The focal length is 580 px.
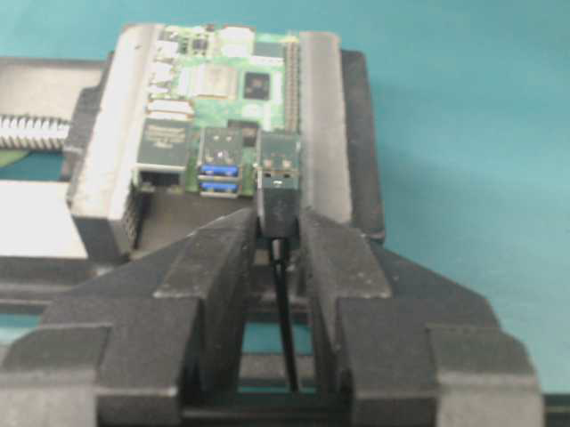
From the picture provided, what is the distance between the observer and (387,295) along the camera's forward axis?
0.09m

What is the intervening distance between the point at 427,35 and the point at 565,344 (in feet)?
0.56

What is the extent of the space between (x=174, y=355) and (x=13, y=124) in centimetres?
14.4

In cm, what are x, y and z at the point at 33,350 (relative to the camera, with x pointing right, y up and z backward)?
(-3.1, -1.6, -7.2)

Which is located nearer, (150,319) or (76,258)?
(150,319)

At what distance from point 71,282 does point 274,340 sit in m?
0.07

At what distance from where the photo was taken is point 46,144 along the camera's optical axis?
188mm

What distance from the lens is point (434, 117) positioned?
270mm

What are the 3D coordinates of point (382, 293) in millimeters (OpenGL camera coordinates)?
(16, -11, -91)

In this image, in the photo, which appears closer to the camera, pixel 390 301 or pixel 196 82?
pixel 390 301

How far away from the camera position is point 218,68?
18.3 centimetres

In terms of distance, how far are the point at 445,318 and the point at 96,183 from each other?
0.11 metres

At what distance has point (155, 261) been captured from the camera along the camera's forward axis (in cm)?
10.3

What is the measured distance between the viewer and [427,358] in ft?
0.24

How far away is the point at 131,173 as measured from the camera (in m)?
0.16

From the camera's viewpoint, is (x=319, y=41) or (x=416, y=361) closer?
(x=416, y=361)

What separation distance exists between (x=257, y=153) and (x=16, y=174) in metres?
0.10

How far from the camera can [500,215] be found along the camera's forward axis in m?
0.24

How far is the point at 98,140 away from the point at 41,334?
10.1 centimetres

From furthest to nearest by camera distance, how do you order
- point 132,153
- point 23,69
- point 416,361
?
point 23,69, point 132,153, point 416,361

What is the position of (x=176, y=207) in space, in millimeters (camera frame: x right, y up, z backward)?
(-33, 4, -180)

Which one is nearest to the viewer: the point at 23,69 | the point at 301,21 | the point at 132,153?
the point at 132,153

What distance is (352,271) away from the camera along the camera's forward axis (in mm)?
100
